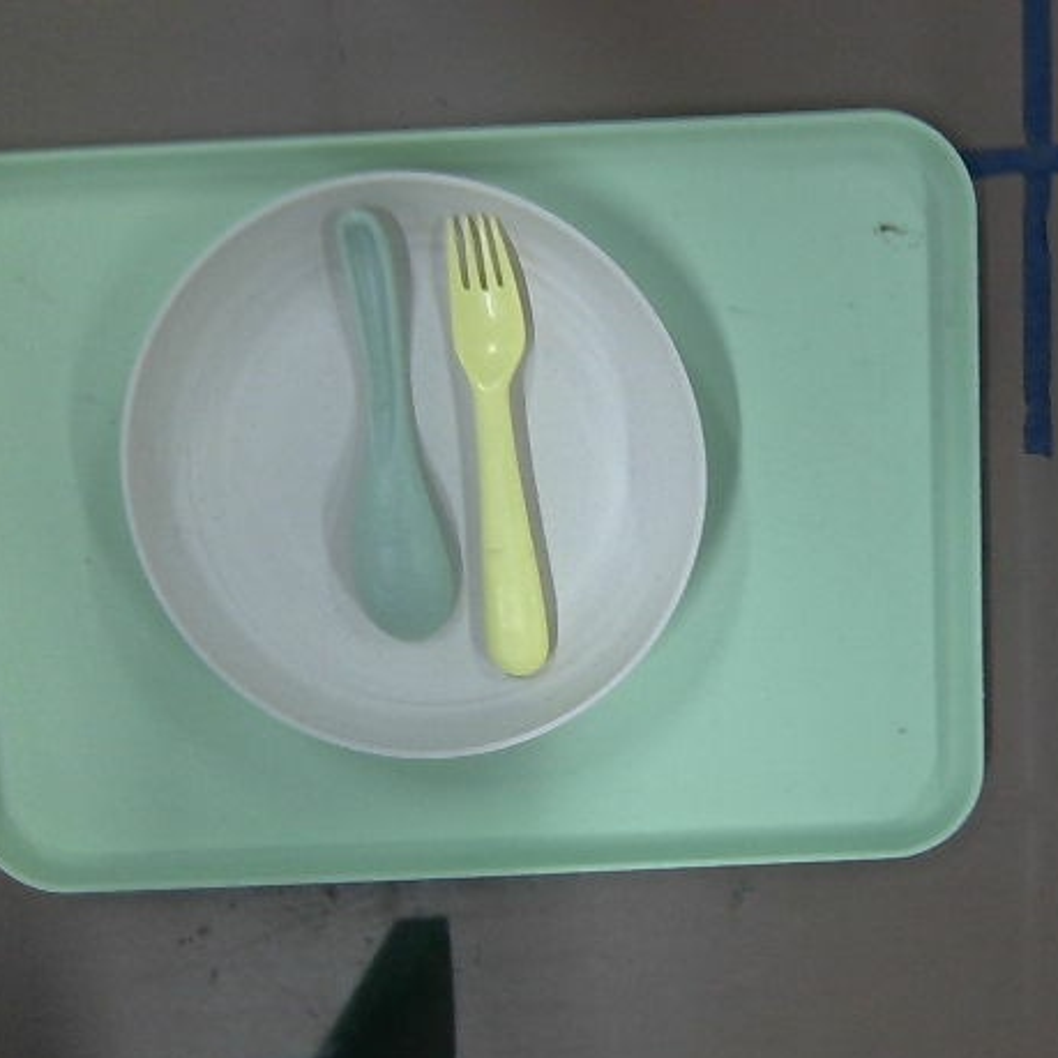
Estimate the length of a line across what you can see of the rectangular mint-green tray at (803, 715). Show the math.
Actual size ≈ 26.8 cm
Edges: (448, 132), (481, 871)
Apparent size = sqrt((481 - 448)^2 + (871 - 132)^2) = 740 px
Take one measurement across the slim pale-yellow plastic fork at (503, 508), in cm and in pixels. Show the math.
Actual size ≈ 16.1 cm
Edges: (482, 214), (515, 674)
Apparent size = sqrt((515 - 482)^2 + (674 - 214)^2) = 461 px
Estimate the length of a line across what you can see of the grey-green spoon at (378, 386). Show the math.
Actual size ≈ 15.1 cm
Edges: (353, 208), (414, 639)
Apparent size = sqrt((414 - 353)^2 + (639 - 208)^2) = 435 px
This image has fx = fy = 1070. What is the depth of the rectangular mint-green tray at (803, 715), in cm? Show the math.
Distance from the camera = focal length * actual size / apparent size = 1070 * 26.8 / 740 = 38.8 cm
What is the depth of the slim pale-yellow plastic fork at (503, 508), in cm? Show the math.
Distance from the camera = focal length * actual size / apparent size = 1070 * 16.1 / 461 = 37.4 cm
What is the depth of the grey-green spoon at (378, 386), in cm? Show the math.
Distance from the camera = focal length * actual size / apparent size = 1070 * 15.1 / 435 = 37.1 cm
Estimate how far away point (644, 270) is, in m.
0.377
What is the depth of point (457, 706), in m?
0.397
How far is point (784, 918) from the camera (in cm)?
41.3
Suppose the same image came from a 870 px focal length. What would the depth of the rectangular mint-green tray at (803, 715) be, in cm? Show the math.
Distance from the camera = focal length * actual size / apparent size = 870 * 26.8 / 740 = 31.5 cm
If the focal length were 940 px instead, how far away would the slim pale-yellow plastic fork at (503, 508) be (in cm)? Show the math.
Distance from the camera = focal length * actual size / apparent size = 940 * 16.1 / 461 = 32.8 cm
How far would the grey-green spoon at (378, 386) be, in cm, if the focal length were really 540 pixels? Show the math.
Distance from the camera = focal length * actual size / apparent size = 540 * 15.1 / 435 = 18.7 cm
